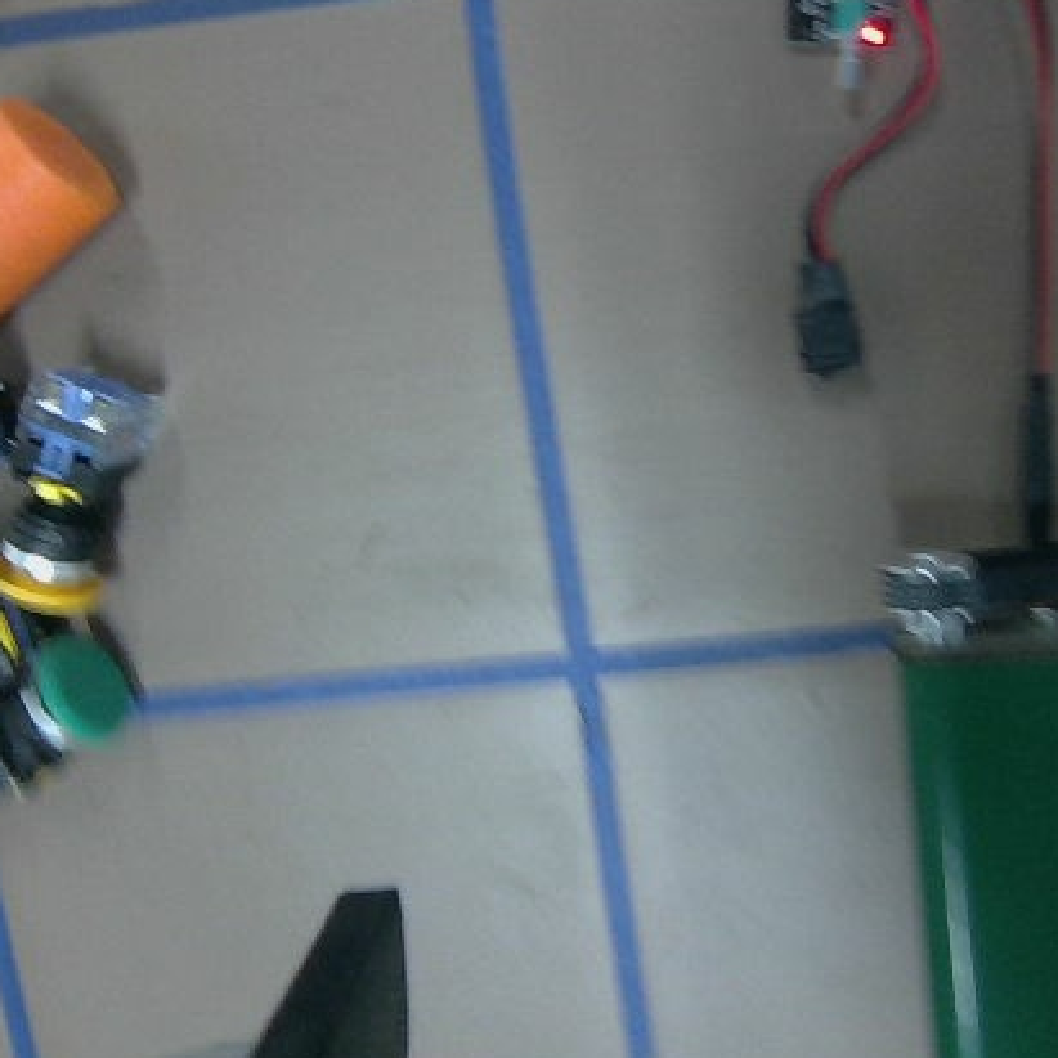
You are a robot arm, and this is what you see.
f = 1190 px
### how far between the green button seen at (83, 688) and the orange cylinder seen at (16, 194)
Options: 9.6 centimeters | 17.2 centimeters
17.2 centimeters

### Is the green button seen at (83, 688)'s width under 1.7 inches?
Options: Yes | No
Yes

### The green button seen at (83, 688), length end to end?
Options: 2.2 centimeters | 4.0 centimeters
4.0 centimeters

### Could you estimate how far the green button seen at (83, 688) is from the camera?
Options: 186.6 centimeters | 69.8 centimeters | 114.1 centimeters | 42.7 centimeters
42.7 centimeters

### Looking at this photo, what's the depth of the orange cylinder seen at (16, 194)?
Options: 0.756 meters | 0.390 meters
0.390 meters

